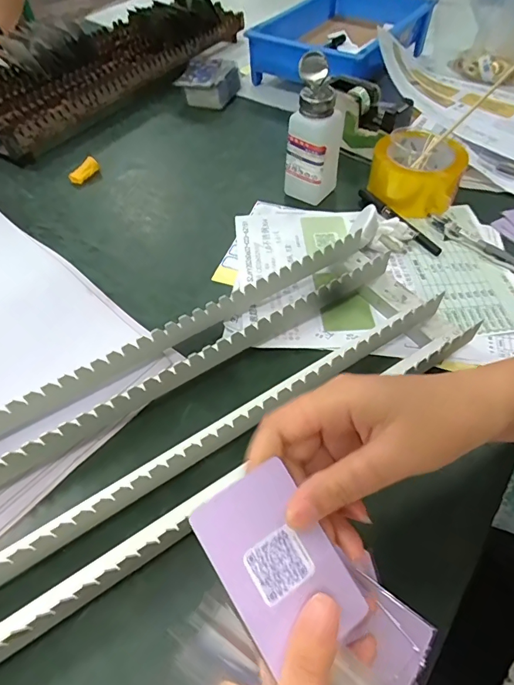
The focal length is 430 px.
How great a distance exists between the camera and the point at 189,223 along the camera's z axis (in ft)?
1.796

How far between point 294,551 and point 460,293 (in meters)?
0.350

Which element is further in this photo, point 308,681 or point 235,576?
point 235,576

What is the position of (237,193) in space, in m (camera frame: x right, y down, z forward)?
(-0.026, -0.201, 0.581)

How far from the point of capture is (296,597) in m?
0.203

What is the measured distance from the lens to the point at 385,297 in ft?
1.417

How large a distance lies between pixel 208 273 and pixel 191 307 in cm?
5.3

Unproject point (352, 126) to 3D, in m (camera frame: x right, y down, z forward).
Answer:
(0.128, -0.290, 0.582)

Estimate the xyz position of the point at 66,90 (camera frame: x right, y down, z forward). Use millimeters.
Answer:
(-288, -381, 654)

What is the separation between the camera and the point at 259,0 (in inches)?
48.04

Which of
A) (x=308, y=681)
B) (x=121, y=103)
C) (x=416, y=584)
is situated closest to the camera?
(x=308, y=681)

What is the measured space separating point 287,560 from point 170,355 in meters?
0.246

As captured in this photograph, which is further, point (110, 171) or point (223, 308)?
point (110, 171)

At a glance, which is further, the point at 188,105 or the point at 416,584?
the point at 188,105

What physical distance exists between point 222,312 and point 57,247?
0.247 m

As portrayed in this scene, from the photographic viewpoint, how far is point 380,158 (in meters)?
0.516

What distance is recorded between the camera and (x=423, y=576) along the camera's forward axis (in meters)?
0.312

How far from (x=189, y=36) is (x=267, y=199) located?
1.387 ft

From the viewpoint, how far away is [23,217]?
554mm

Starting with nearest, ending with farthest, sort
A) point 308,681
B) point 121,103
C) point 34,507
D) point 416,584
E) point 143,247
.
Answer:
1. point 308,681
2. point 416,584
3. point 34,507
4. point 143,247
5. point 121,103

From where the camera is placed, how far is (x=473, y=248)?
0.490 metres

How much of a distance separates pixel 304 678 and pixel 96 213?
1.761 ft

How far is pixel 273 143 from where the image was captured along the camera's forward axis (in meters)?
0.634
